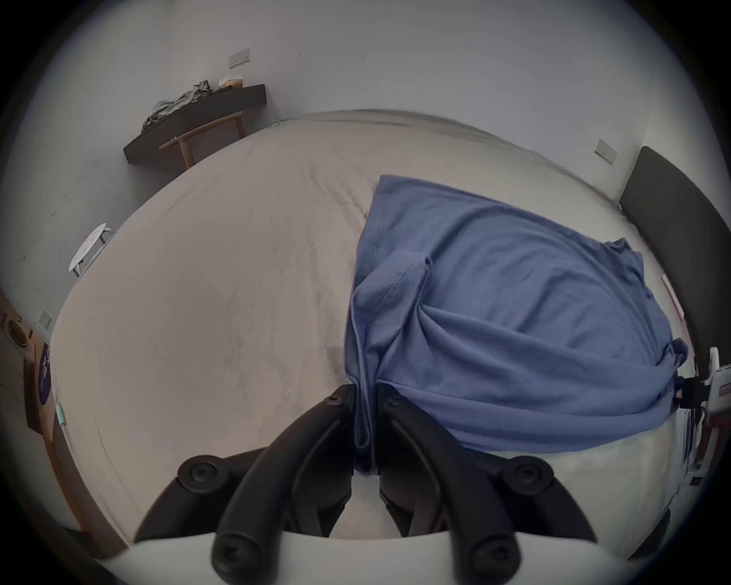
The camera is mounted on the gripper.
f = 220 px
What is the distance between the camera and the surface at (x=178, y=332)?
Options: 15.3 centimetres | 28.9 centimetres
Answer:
15.3 centimetres
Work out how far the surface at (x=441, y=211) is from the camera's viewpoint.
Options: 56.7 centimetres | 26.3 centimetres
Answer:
26.3 centimetres
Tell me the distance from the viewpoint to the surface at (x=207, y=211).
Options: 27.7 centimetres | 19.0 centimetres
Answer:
27.7 centimetres
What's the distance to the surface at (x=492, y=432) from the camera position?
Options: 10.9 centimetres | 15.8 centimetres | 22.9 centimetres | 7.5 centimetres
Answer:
10.9 centimetres
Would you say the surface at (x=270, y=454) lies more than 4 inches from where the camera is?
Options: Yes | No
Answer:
No
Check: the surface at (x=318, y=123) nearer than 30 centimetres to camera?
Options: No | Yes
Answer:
No
